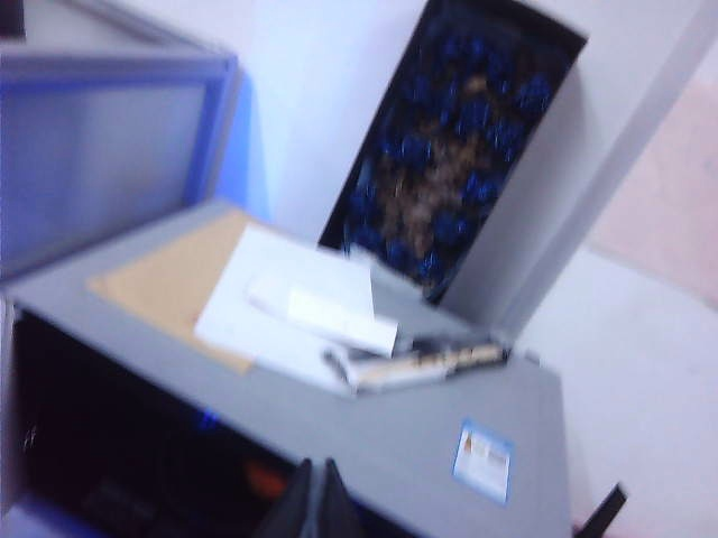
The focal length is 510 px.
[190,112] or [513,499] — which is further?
[190,112]

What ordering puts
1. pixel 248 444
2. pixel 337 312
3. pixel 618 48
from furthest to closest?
pixel 618 48 → pixel 337 312 → pixel 248 444

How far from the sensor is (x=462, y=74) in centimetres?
70.9

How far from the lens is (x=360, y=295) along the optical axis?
536mm

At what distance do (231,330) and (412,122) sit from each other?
445 millimetres

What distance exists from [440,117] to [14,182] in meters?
0.54

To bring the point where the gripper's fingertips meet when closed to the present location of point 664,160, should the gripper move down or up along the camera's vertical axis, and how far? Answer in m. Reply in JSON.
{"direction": "up", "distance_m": 0.155}

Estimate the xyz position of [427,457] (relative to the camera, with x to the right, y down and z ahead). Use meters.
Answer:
(0.047, 0.142, 0.381)

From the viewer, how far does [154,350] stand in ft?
1.21

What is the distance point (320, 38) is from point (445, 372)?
0.60 meters

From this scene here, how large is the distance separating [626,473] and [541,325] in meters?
0.25

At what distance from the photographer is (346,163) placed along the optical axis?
0.88 metres

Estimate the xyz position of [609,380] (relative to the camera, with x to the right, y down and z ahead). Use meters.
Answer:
(0.321, 0.149, 0.673)

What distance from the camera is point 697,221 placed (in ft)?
1.89

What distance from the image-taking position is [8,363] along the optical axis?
36.0cm

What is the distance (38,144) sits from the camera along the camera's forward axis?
1.932 ft

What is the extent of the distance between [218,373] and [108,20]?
800mm

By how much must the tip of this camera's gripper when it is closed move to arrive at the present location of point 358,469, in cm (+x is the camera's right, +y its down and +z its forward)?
(0.4, 10.0, 25.3)

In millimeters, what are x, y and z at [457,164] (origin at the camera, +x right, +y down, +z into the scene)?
(131, -147, 729)

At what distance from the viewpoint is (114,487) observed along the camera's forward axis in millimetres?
484

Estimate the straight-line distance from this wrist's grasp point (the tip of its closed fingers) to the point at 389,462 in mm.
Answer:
288

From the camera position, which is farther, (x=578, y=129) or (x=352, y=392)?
(x=578, y=129)

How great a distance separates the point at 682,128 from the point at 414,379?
40.3 cm

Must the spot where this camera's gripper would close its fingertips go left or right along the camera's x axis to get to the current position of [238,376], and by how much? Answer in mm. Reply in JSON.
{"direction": "left", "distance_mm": 85}

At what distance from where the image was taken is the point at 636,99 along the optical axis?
2.339ft

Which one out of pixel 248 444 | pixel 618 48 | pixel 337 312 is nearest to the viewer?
pixel 248 444

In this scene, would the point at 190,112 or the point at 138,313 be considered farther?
the point at 190,112
